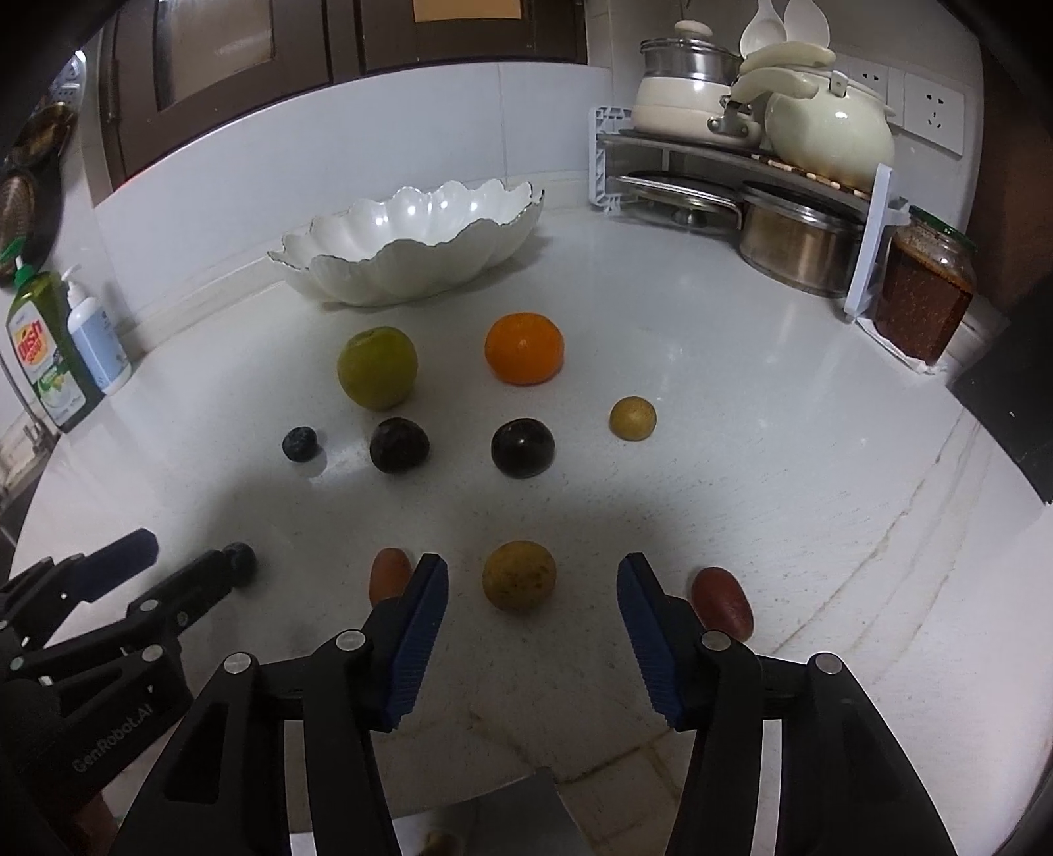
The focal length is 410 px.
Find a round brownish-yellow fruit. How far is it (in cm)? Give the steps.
Location: (520, 569)
Edge pixels: (482, 576), (555, 576)
Span in pixels = 555 − 482 = 73 px
Real span ≈ 2.6 cm
Distance from the camera = focal length × real span / span in pixels = 410 × 2.6 / 73 = 14.6 cm
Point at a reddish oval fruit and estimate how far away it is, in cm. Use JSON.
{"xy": [718, 598], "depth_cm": 13.0}
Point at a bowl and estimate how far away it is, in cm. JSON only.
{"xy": [414, 245], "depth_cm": 25.2}
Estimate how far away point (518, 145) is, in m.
0.459
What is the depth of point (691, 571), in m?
0.152
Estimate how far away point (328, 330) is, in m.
0.311
